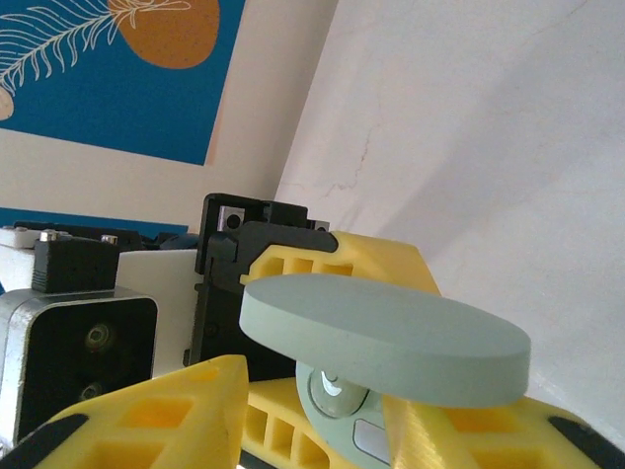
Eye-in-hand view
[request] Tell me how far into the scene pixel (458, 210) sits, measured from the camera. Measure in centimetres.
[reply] approx. 40.9 centimetres
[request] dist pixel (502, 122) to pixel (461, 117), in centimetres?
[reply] approx. 4.8 centimetres
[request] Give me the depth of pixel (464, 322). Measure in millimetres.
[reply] approx. 73 millimetres
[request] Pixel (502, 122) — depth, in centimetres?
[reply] approx. 37.6 centimetres
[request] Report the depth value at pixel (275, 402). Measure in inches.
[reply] approx. 4.8 inches
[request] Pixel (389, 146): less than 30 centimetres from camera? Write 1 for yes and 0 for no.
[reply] 0
